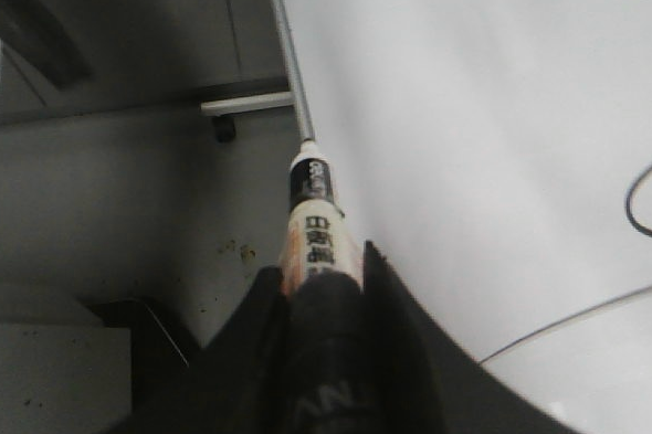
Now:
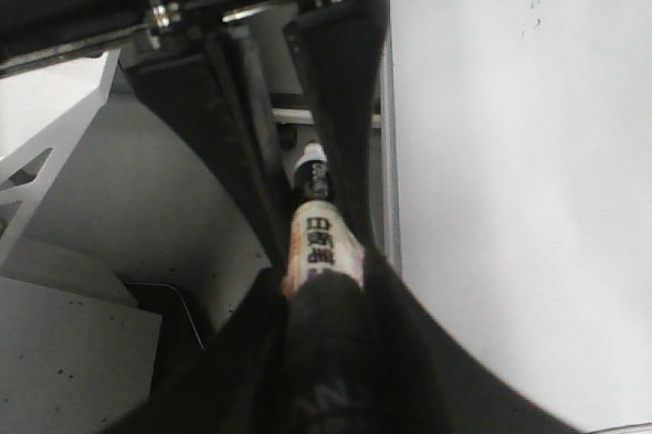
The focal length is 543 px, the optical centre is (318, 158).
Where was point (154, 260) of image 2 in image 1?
[115, 277]
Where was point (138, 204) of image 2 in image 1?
[88, 226]
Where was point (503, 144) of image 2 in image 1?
[397, 82]
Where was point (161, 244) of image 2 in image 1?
[120, 260]
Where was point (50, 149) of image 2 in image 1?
out of view
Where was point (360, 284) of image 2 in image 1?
on the gripper
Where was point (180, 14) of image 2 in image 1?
out of view
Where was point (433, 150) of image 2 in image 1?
[340, 104]
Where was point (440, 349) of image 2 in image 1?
on the gripper
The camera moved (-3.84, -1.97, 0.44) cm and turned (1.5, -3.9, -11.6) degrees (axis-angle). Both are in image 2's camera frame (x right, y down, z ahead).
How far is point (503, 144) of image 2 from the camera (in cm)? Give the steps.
In image 1: (397, 82)
Lens distortion: small
Corrected for the turn = (397, 82) rotated by (-1.5, 3.9, 11.6) degrees = (447, 117)
Parallax in x = 447 - 503 = -56 px
Pixels from centre = 447 - 318 = 129 px
Depth = (focal length × move right - pixels from centre × move ahead) / parallax = (543 × (-3.84) - 129 × 0.44) / (-56) = (-2085.12 - 56.76) / (-56) = -2141.88 / (-56) = 38.2 cm
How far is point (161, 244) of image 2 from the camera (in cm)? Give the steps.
In image 1: (120, 260)
Lens distortion: small
Corrected for the turn = (120, 260) rotated by (-1.5, 3.9, 11.6) degrees = (143, 235)
Parallax in x = 143 - 161 = -18 px
Pixels from centre = 143 - 318 = -175 px
Depth = (focal length × move right - pixels from centre × move ahead) / parallax = (543 × (-3.84) - (-175) × 0.44) / (-18) = (-2085.12 - (-77)) / (-18) = -2008.12 / (-18) = 111.6 cm
